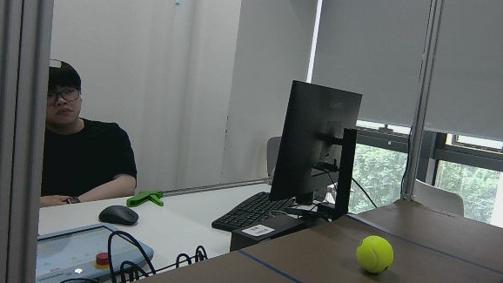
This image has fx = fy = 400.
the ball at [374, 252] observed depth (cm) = 74.3
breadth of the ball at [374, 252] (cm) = 6.4
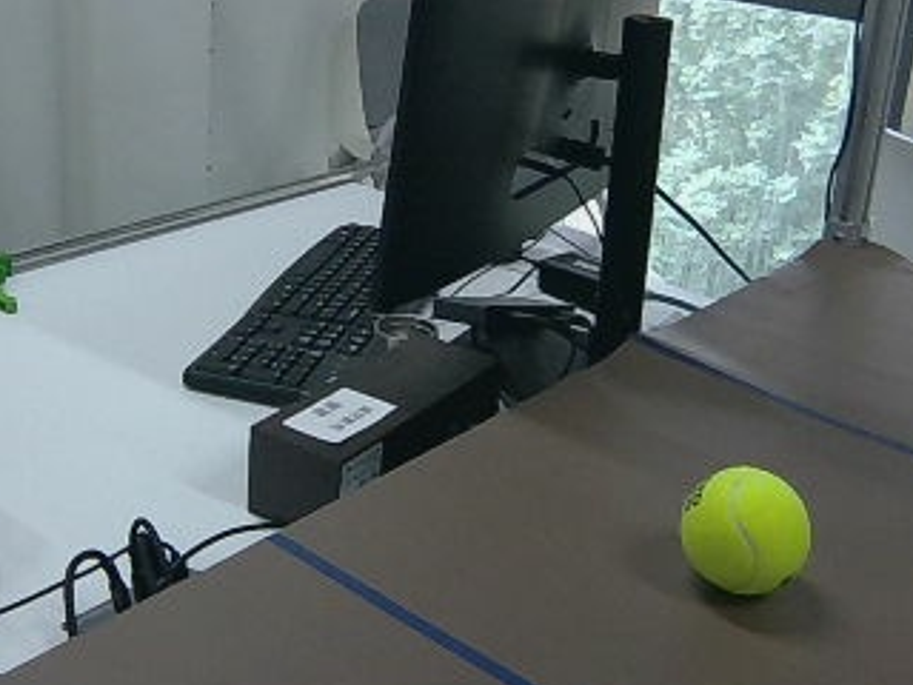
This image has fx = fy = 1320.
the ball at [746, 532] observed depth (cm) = 69.6
